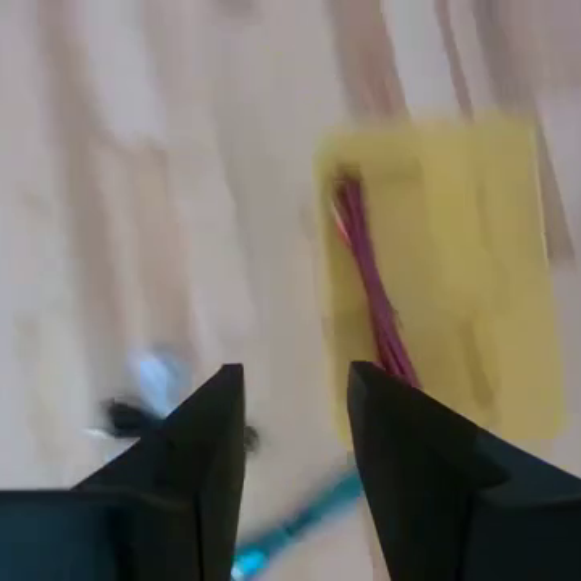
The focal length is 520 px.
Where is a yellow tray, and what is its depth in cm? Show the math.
Position in the image: (446, 171)
Edge pixels: (324, 295), (549, 275)
Size in the image = sqrt((549 - 324)**2 + (295 - 275)**2) = 226 px
Real size ~ 15.2 cm
Distance from the camera = focal length * real size / size in the image = 520 * 15.2 / 226 = 35.0 cm
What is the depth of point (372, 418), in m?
0.09
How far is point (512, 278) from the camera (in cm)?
35.0
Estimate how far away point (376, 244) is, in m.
0.36
